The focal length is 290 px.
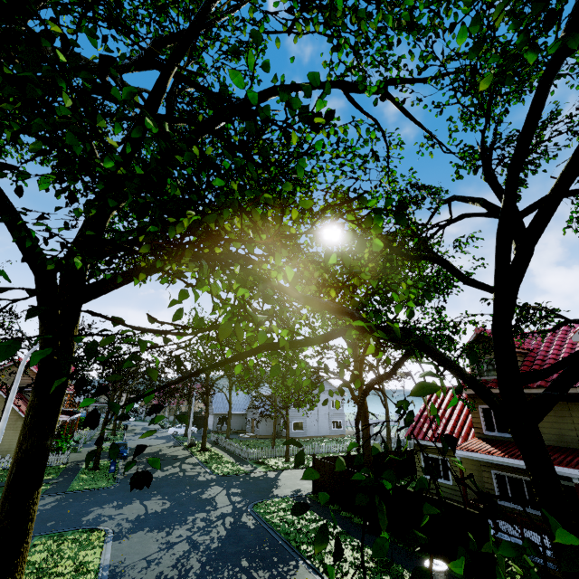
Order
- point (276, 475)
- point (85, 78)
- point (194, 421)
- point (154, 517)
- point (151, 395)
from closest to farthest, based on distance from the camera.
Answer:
1. point (85, 78)
2. point (151, 395)
3. point (154, 517)
4. point (276, 475)
5. point (194, 421)

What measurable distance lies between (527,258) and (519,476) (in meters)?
12.2

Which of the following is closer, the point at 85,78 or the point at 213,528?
the point at 85,78

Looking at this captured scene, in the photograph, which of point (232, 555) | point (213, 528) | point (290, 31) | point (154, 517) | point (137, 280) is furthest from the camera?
point (154, 517)

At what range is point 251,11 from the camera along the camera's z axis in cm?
908

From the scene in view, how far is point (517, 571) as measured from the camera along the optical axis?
2.16m

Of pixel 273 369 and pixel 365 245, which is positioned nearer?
pixel 273 369

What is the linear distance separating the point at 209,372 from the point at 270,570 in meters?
27.3

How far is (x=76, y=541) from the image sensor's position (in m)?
12.4

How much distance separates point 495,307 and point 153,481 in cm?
2517

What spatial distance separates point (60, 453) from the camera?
25.4m

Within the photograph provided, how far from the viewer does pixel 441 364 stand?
5.57 meters

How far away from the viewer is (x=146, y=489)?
64.6 ft

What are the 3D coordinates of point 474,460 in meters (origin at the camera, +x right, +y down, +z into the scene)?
(10.27, 9.52, 16.08)

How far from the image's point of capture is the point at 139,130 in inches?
107

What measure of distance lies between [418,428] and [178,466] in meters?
21.2

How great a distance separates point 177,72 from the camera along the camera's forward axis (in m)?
9.02

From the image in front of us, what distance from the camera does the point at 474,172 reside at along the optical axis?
10906 mm

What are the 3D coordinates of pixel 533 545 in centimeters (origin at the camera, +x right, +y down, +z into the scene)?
(139, 146, 165)

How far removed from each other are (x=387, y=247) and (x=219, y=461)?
1102 inches

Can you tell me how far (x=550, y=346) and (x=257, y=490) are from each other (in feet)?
64.7

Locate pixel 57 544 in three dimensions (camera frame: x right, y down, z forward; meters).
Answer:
(-9.89, 10.85, 12.34)

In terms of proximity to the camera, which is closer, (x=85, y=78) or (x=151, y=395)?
(x=85, y=78)
